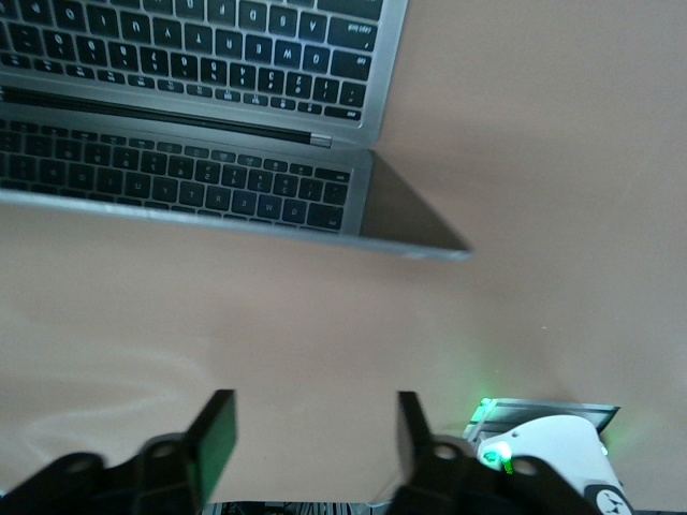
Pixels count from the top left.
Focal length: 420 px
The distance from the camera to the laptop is 290 millimetres.
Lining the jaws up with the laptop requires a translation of 79 millimetres to the left and 147 millimetres up.
